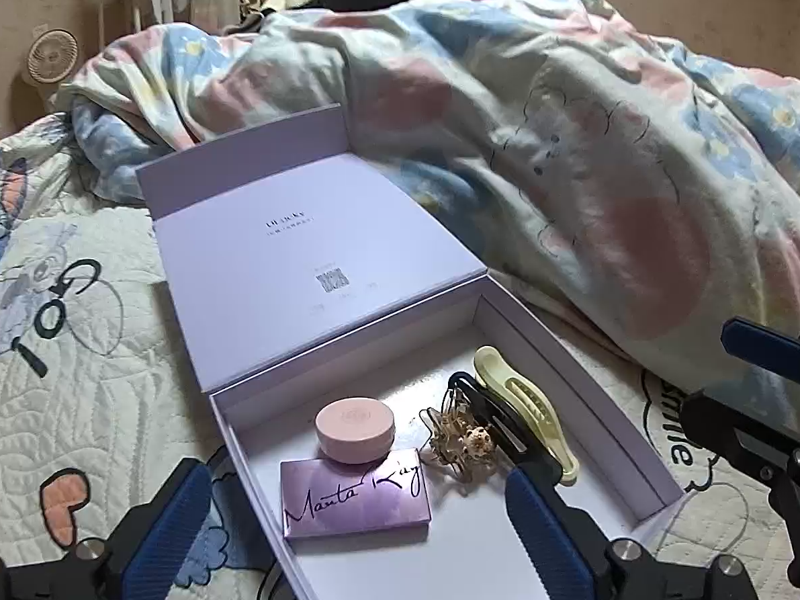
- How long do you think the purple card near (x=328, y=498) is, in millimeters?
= 89
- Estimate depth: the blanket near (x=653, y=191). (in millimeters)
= 253
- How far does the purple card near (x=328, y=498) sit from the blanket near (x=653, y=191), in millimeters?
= 340
